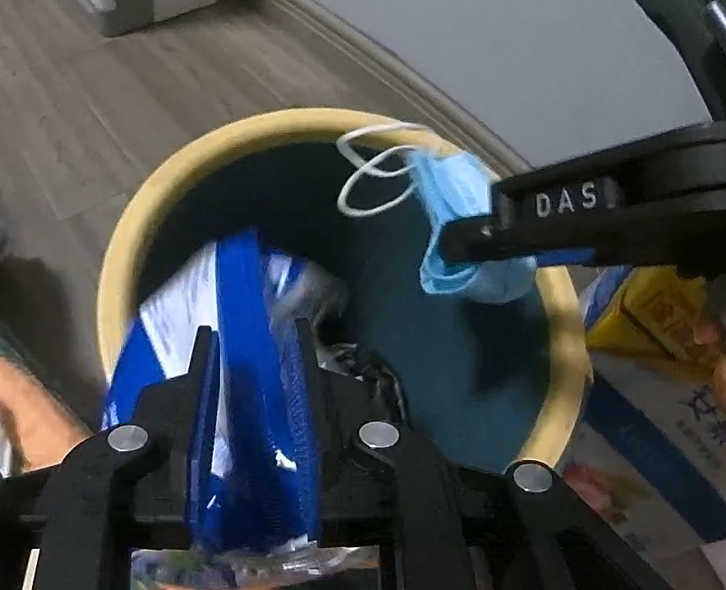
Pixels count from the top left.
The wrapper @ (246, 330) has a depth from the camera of 13.4 cm.
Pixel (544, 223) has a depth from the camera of 12.4 cm.
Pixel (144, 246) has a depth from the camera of 23.0 cm.
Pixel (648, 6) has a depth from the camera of 10.7 cm.
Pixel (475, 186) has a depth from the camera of 22.5 cm.
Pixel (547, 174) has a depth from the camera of 12.1 cm.
